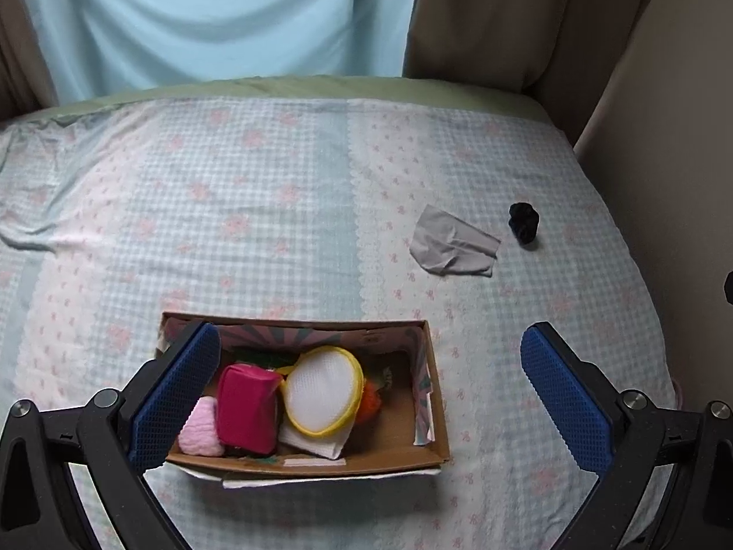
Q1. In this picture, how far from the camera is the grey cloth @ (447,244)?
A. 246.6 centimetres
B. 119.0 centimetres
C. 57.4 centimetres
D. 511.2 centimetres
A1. C

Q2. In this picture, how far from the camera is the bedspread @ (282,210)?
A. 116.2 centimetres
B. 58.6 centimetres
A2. B

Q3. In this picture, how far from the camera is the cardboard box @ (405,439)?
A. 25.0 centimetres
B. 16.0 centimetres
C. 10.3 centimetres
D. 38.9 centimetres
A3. D

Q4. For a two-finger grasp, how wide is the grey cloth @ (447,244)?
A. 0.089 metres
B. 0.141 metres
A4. B

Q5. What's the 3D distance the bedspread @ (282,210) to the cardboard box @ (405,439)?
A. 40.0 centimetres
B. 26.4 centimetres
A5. A

